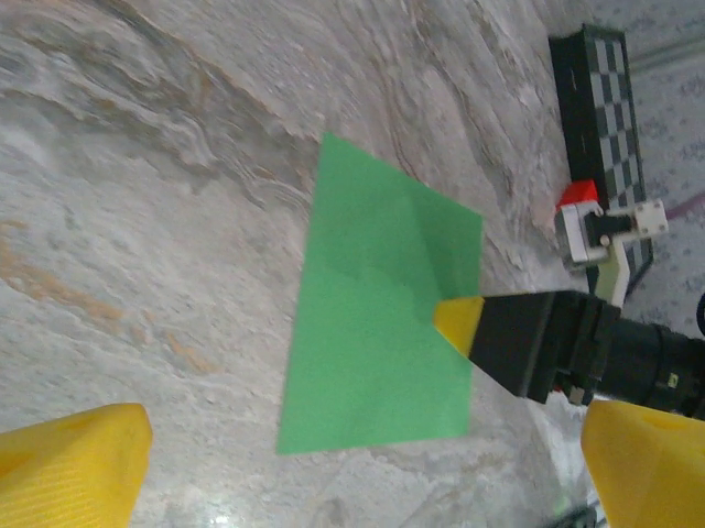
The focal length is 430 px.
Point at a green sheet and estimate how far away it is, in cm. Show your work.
Position in the image: (376, 378)
Edge pixels: (371, 444), (409, 179)
Size in pixels = √((409 - 371)² + (444 - 179)²) = 268 px
Actual size ≈ 19.4 cm
Distance from the camera = focal length · actual size / size in pixels = 430 · 19.4 / 268 = 31.1 cm
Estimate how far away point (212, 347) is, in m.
0.216
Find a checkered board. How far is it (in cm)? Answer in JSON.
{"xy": [613, 101], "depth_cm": 57.7}
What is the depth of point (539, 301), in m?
0.228
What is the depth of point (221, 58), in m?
0.225
